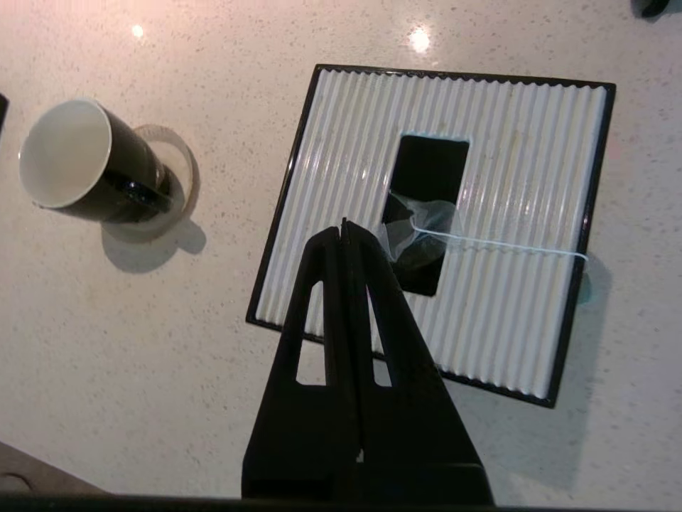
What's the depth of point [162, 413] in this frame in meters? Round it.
approx. 0.37 meters
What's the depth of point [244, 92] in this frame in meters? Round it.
approx. 0.41 meters
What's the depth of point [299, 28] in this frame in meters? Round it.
approx. 0.41 meters
